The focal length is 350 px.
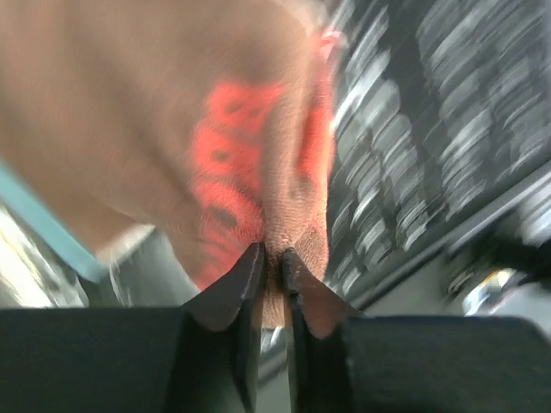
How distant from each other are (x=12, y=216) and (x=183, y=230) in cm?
11.8

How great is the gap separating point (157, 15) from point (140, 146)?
0.237 feet

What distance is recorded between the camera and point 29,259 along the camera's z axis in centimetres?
22.6

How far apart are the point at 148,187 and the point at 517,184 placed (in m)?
0.51

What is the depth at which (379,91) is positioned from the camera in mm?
342

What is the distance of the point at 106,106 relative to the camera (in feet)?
0.67

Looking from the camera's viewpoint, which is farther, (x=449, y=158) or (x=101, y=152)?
(x=449, y=158)

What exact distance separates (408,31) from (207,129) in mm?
271

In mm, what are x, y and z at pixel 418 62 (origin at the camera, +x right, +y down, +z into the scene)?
(147, -149, 361)

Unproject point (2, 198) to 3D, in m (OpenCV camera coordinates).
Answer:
(-0.166, -0.005, 0.213)

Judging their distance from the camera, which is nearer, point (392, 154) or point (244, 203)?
point (244, 203)

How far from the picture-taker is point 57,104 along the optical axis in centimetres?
20.5

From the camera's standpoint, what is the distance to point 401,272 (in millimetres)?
409

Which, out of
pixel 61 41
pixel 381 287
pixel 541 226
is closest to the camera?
pixel 61 41

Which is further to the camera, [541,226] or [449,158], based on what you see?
[541,226]

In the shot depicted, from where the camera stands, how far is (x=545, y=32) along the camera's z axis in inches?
18.20

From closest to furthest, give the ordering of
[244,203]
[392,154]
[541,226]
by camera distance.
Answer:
[244,203], [392,154], [541,226]

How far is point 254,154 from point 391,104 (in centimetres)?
24.5

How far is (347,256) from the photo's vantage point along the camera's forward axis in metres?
0.36

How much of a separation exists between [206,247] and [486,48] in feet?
1.38

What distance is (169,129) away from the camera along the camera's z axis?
0.19 metres

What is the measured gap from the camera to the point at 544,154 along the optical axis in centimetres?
52.1

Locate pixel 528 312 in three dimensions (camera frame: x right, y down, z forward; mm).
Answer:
(419, 175, 574)
